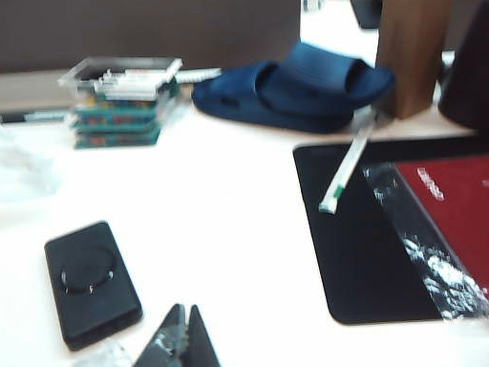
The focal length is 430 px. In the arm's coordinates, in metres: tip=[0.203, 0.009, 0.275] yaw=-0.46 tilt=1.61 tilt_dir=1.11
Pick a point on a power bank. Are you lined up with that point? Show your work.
Power bank: pixel (91, 281)
Going straight down, the gripper lands: below the picture
Gap right in the picture ≈ -0.148 m
Gap up in the picture ≈ 0.228 m
Picture right, in the arm's axes = (cos(yaw), sin(yaw)) = (cos(-0.46), sin(-0.46)) = (0.896, -0.444)
Picture up, in the arm's axes = (-sin(yaw), cos(yaw)) = (0.444, 0.896)
Move = gap right · picture right + gap up · picture up = -0.148 · (0.896, -0.444) + 0.228 · (0.444, 0.896) = (-0.031, 0.270) m
Target = tip + move = (0.203, 0.009) + (-0.031, 0.270) = (0.172, 0.279) m
Distance to move = √((-0.031)² + 0.270²) = 0.272 m
Lined up (within 0.02 m)? 0.272 ≥ 0.02, so no
